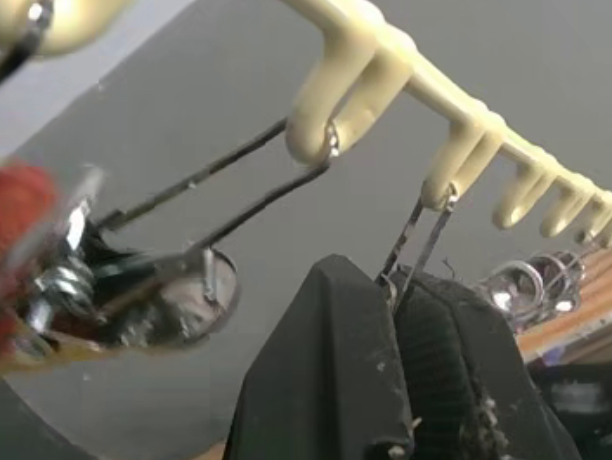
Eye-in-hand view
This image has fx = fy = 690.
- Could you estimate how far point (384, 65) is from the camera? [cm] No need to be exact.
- About 12 centimetres
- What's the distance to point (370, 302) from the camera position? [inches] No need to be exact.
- About 3 inches
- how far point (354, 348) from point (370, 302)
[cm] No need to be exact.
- About 1 centimetre
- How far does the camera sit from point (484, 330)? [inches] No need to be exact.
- About 3 inches
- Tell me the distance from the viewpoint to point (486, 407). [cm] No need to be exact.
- About 7 centimetres
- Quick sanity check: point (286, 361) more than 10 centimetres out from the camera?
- Nope
